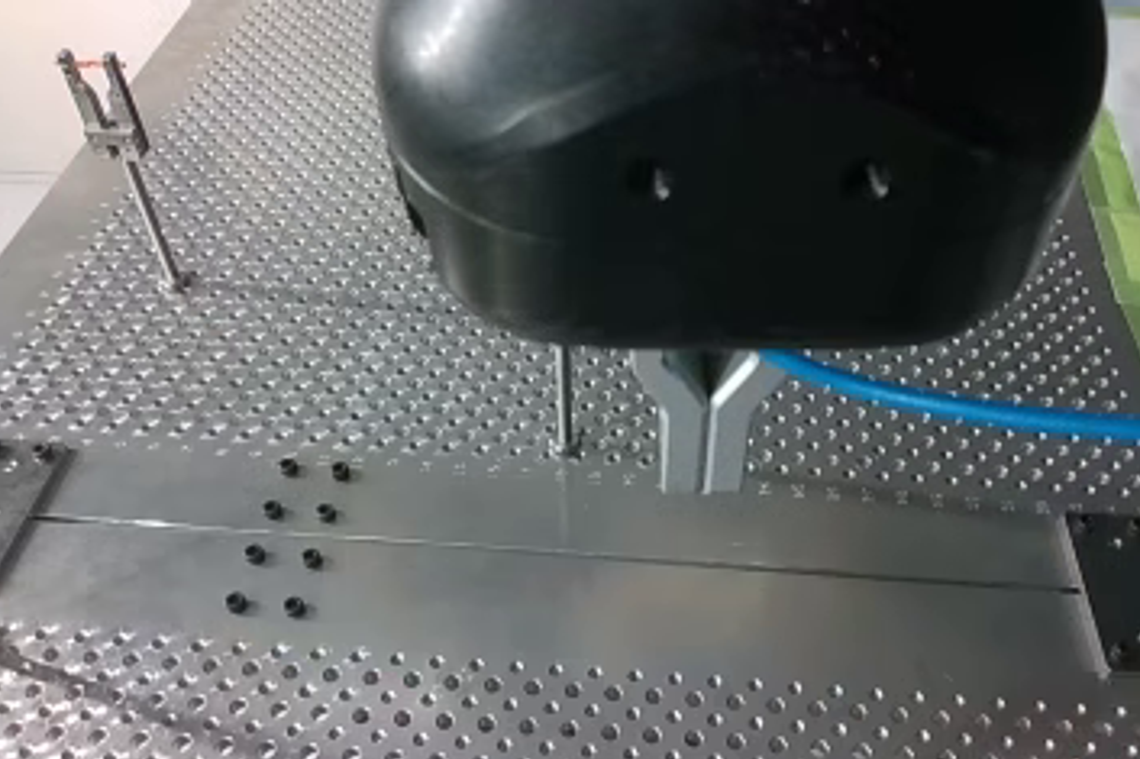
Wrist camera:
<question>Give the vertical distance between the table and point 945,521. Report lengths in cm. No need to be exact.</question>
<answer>approx. 0 centimetres</answer>
